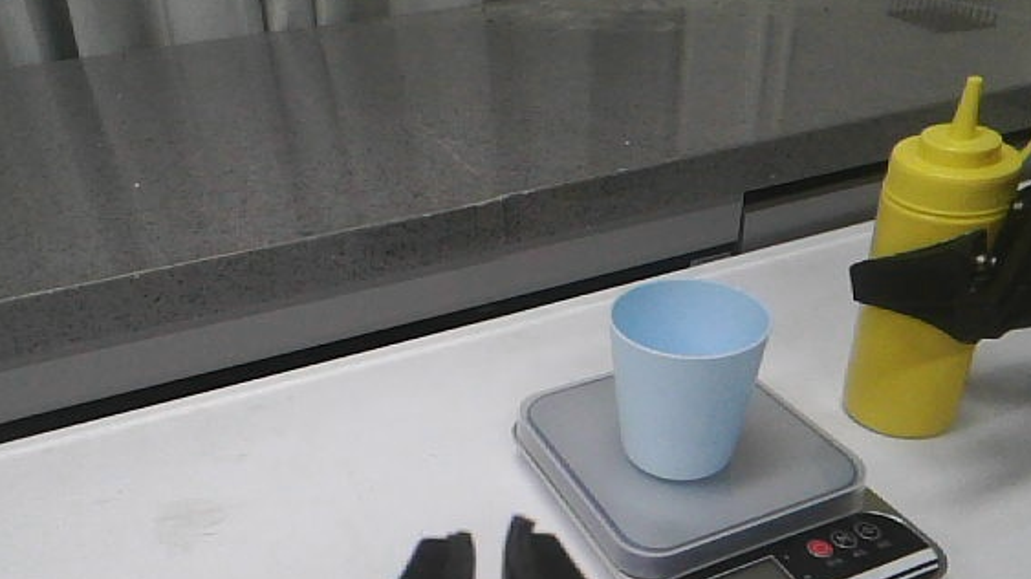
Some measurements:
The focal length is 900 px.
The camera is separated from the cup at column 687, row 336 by 18.1 inches.
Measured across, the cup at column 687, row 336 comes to 2.6 inches.
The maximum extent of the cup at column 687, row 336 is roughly 4.0 inches.
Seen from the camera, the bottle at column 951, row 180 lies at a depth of 17.4 inches.
